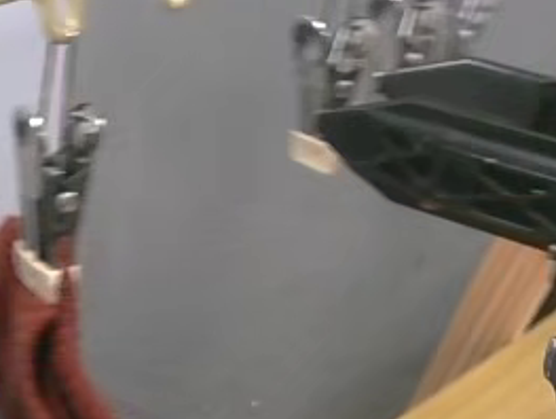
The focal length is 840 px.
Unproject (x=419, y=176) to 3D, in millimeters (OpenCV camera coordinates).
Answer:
(32, -7, 197)

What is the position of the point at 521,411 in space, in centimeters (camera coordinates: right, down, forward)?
(13.7, 11.5, 47.7)

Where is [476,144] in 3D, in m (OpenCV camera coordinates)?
(0.043, -0.014, 0.191)

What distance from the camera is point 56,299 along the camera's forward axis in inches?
7.92

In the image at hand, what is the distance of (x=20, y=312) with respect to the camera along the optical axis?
201 mm

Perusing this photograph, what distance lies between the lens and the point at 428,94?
215 millimetres

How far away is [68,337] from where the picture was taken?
8.22 inches

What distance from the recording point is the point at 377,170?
0.203 meters

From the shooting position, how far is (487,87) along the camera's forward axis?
0.216 m

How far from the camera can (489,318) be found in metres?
0.567

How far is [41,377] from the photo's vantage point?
21.1 centimetres

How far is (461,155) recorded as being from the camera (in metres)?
0.190
